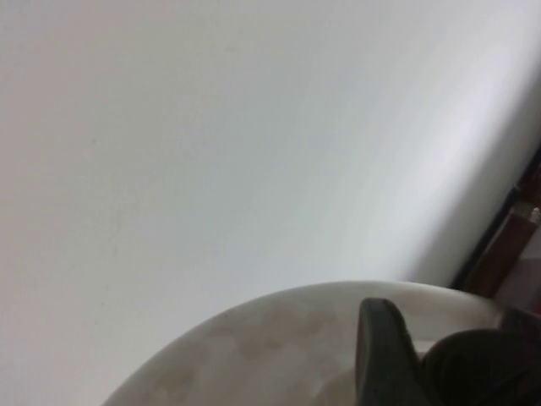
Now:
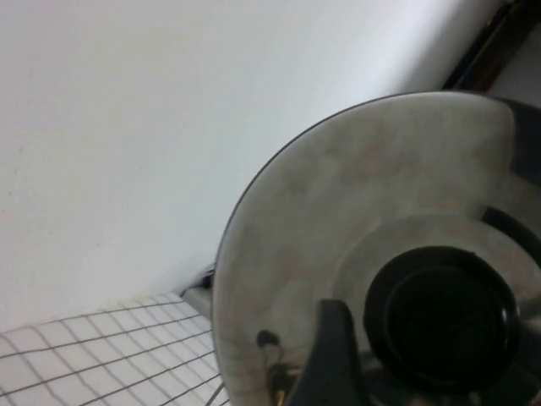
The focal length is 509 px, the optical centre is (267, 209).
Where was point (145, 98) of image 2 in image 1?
[208, 236]
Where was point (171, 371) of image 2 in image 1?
out of view
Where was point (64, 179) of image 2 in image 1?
[144, 307]
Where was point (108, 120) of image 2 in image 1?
[178, 257]
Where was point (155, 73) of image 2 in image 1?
[214, 217]
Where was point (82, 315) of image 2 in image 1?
out of view
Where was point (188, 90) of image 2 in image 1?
[244, 224]
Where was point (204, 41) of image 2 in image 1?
[254, 186]
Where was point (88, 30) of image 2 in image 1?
[159, 197]
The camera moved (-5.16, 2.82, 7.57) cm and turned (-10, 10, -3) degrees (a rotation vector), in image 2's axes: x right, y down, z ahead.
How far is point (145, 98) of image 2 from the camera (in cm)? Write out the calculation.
Same point in image 1: (208, 236)
Lens distortion: small
Without the rotation = (208, 236) rotated by (10, -10, 3) degrees = (115, 140)
Parallax in y = 140 − 98 = 42 px
Pixels from centre = 140 − 209 = -69 px
Depth = (focal length × move down − pixels from centre × move ahead) ÷ parallax = (509 × 2.82 − (-69) × 7.57) ÷ 42 = (1435.38 − (-522.33)) ÷ 42 = 1957.71 ÷ 42 = 46.6 cm
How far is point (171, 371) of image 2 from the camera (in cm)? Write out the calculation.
Same point in image 1: out of view, so can't triangulate
Depth by eye ≈ 72.1 cm
